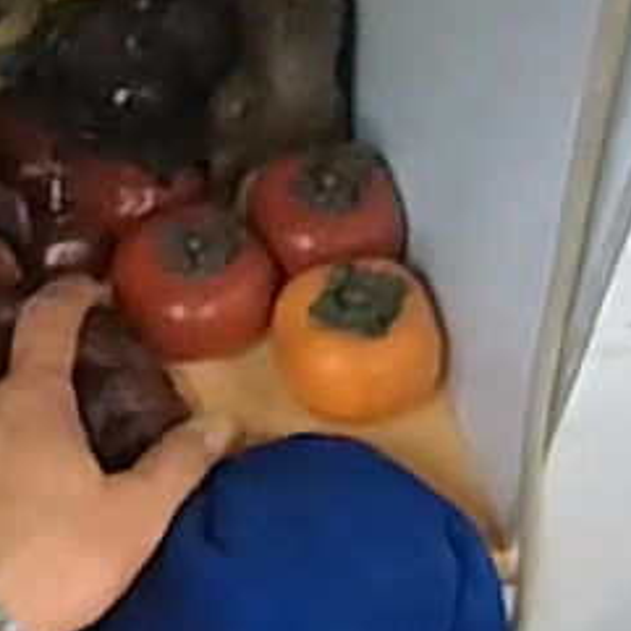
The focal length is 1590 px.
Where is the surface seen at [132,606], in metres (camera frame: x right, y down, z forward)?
(-0.058, 0.092, 0.495)

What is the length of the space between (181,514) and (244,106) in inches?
7.09

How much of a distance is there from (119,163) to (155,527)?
172 millimetres

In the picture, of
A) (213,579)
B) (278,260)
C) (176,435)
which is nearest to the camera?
(213,579)

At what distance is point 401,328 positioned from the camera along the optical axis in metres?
0.56

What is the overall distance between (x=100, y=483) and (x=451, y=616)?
119mm

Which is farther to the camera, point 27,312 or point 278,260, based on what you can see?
point 278,260

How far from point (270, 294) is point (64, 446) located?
125mm

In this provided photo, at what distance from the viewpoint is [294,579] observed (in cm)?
46.9

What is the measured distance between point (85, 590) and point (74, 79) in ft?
0.73

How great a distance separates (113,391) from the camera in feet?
1.77

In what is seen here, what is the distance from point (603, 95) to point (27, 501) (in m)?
0.20

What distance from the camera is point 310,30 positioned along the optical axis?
60.0cm

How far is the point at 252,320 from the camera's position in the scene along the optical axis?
1.892ft

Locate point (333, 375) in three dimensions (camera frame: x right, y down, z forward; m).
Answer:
(0.006, 0.021, 0.551)

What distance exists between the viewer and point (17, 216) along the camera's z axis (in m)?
0.57

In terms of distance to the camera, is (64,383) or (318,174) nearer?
(64,383)

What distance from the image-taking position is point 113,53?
59.5cm

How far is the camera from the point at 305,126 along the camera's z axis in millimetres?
621

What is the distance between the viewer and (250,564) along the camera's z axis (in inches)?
18.44

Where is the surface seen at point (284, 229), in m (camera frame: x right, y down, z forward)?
(-0.012, -0.032, 0.594)

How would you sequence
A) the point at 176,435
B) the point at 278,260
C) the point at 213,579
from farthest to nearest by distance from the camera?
the point at 278,260 > the point at 176,435 > the point at 213,579
